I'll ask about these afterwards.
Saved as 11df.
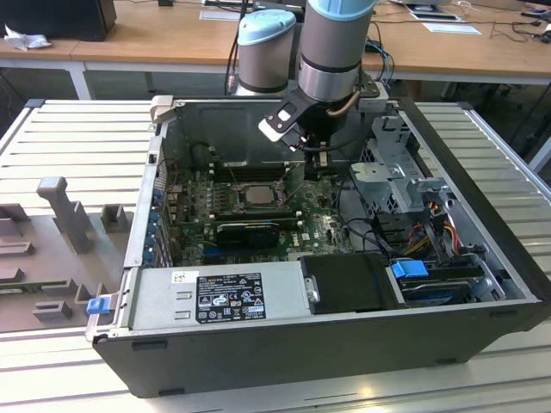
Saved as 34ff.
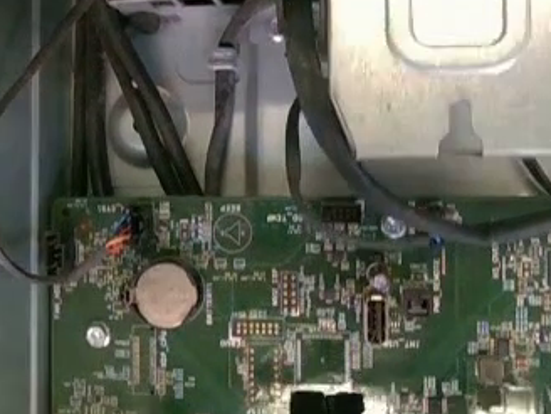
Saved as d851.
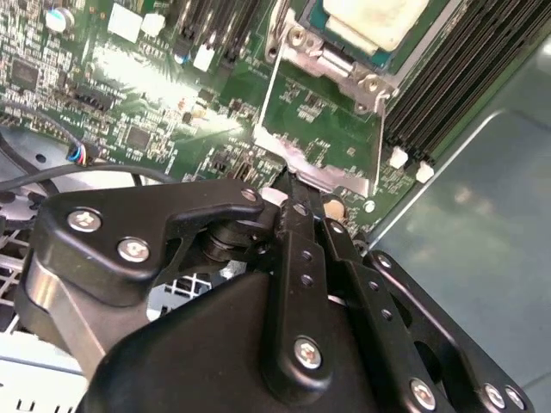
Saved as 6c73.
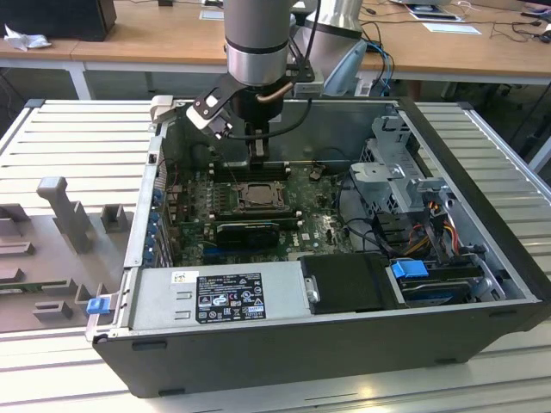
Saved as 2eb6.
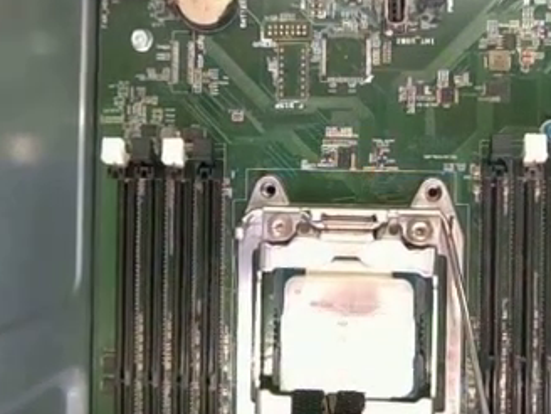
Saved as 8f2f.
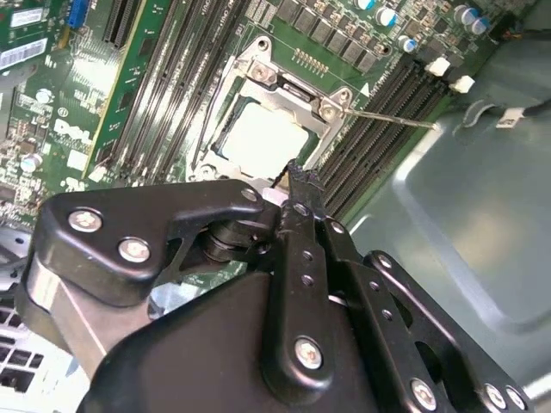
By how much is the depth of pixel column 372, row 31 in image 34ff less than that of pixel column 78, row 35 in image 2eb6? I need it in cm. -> 10 cm
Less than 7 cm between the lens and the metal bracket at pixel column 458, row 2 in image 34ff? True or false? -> false
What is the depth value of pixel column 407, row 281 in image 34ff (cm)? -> 21 cm
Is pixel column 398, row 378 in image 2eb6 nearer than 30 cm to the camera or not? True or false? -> true
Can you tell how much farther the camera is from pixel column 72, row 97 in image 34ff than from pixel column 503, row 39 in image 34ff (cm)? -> 11 cm
